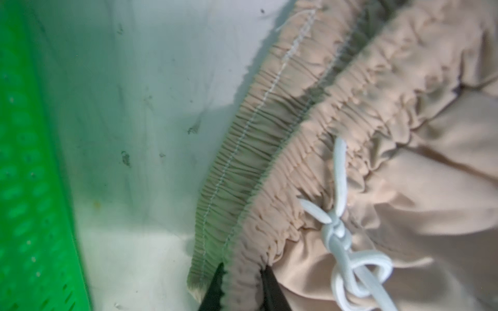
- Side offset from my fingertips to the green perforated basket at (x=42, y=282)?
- 9.7 centimetres left
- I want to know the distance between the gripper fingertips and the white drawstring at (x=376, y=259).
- 6.5 centimetres
